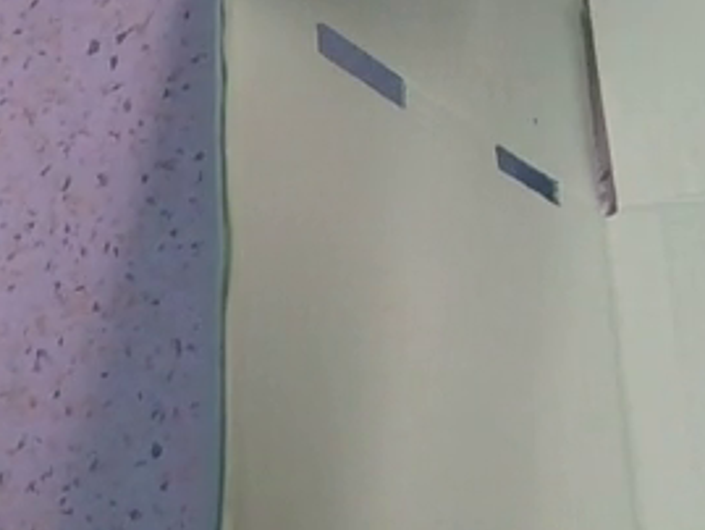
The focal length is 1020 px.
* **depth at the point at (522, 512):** 155 mm
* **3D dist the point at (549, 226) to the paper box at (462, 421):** 47 mm
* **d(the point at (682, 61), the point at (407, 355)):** 92 mm
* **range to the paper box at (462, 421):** 149 mm
